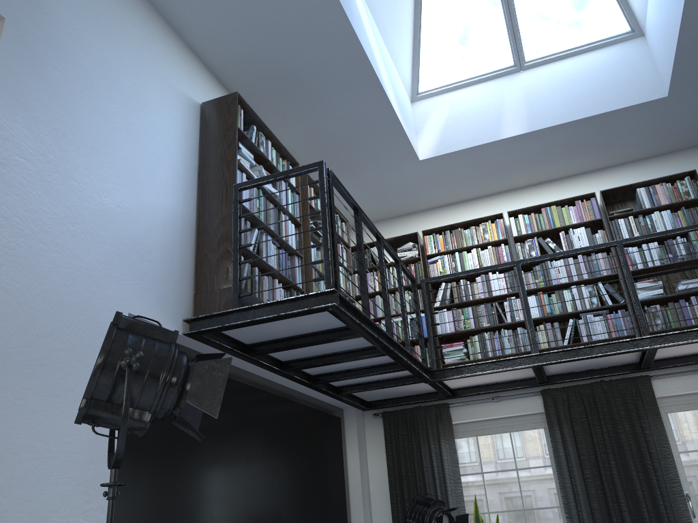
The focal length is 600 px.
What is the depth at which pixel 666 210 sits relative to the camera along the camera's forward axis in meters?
5.74

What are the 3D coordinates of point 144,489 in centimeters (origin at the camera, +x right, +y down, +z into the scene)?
(-104, 128, 306)

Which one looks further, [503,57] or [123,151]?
[503,57]

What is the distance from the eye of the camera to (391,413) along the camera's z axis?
19.6 ft

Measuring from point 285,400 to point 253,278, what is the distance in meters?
1.38

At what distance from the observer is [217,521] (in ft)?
11.8

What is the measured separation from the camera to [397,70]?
572 centimetres

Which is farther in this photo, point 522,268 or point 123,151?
point 522,268

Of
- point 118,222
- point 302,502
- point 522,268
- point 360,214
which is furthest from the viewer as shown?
point 522,268

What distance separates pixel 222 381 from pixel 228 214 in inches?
74.3

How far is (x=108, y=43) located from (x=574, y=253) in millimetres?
3891

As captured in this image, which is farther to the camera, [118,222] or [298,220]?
[298,220]

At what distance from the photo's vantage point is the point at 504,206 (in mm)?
6502

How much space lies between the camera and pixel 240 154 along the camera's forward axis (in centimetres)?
405

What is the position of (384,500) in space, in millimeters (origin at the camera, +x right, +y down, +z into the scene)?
(342, 2518, 5766)

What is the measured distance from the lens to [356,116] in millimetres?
5166

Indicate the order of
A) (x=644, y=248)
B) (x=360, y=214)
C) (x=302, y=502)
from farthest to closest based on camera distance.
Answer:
(x=644, y=248) → (x=302, y=502) → (x=360, y=214)

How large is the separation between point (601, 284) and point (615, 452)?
147 cm

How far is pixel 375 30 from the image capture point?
200 inches

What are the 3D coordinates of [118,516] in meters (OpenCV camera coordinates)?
(-1.09, 1.32, 2.86)

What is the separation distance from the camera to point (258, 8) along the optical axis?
4037mm

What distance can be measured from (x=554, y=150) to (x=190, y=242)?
12.4ft

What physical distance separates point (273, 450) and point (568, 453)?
2.62 meters
